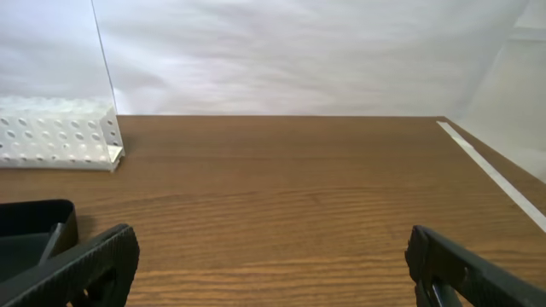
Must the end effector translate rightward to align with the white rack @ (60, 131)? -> No.
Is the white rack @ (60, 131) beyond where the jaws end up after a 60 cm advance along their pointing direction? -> No.
